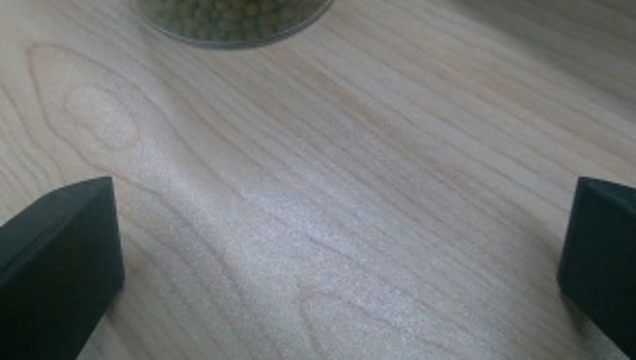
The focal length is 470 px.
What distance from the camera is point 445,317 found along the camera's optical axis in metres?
0.088

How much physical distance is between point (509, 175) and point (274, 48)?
62 mm

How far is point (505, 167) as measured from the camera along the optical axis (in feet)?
0.337

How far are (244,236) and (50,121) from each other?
0.054 m

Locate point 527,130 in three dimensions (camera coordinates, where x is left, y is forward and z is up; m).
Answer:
(-0.047, 0.107, 0.011)

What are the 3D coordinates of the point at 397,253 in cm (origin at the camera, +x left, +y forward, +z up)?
(-1.6, 9.4, -1.4)

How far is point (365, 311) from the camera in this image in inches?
3.47

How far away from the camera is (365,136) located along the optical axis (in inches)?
4.14

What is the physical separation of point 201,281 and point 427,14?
8.7 centimetres

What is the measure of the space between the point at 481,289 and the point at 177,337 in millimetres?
57

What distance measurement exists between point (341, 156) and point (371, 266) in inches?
0.98

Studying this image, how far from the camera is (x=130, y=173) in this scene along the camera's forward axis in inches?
3.92

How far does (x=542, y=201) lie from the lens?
0.326ft

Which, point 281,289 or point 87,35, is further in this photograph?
point 87,35

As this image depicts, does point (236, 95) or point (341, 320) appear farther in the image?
point (236, 95)

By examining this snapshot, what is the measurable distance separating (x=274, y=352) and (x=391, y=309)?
0.075ft

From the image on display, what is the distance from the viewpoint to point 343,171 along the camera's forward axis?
3.98 inches

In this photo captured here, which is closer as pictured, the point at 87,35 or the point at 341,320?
the point at 341,320

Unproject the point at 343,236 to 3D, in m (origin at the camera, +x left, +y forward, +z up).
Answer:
(-0.005, 0.095, -0.011)

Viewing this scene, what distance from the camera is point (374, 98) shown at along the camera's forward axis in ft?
0.360

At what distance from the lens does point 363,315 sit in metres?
0.088
